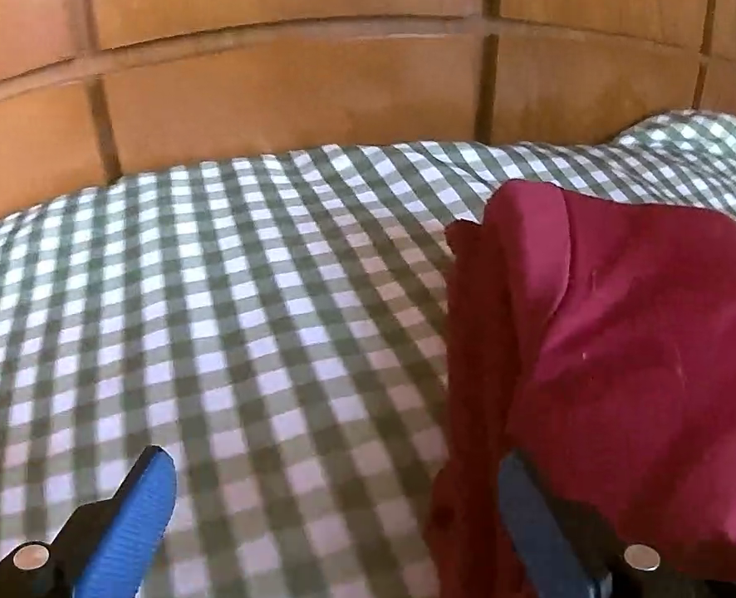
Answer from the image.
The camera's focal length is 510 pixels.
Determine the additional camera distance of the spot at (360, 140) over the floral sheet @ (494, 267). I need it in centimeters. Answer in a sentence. There isn't a floral sheet in this view.
Of the spot at (371, 136) and the garment @ (645, 367), which has the smaller depth? Answer in a sentence. Between the spot at (371, 136) and the garment @ (645, 367), the one more in the foreground is the garment @ (645, 367).
Distance, the spot at (189, 169) to the spot at (377, 365)? I need it in centimeters. Answer in a sentence. Taking depth into account, the spot at (189, 169) and the spot at (377, 365) are 28.4 cm apart.
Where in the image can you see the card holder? I'd need a view that shows the card holder, and this one doesn't.
